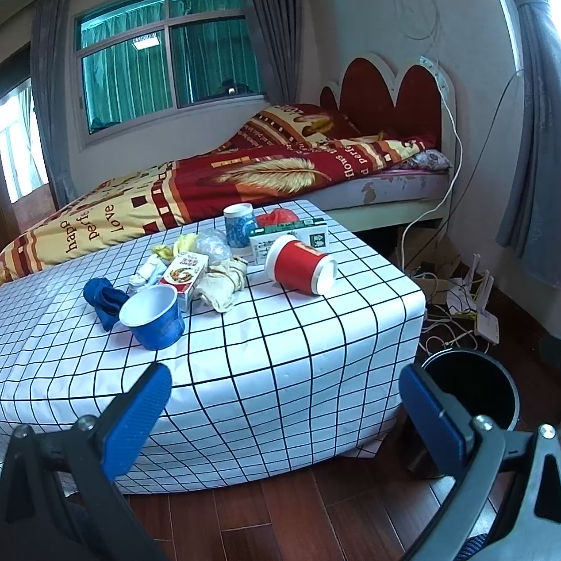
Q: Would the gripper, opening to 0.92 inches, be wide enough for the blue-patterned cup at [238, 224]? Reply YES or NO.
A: NO
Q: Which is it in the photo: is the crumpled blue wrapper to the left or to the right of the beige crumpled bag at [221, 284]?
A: left
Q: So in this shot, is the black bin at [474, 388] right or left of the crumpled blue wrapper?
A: right
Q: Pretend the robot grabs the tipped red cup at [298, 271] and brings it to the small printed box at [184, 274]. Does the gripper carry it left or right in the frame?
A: left
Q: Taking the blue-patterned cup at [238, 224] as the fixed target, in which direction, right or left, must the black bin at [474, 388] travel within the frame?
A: left
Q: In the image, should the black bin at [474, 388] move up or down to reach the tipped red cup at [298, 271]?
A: up
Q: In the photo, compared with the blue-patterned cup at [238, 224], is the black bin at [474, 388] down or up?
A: down
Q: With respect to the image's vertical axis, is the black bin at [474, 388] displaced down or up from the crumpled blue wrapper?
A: down
